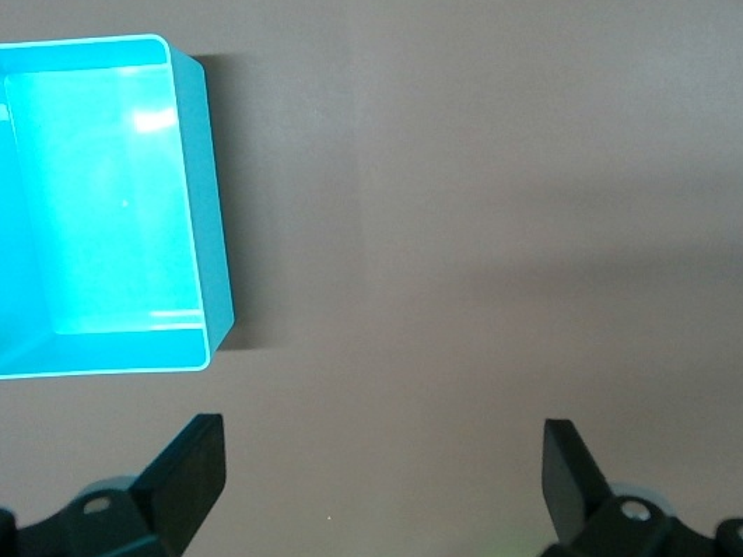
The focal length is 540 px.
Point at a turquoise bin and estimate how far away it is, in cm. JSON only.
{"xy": [98, 266], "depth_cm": 62.7}
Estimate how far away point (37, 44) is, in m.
0.481
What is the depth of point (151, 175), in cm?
60.7
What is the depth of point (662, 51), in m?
0.571
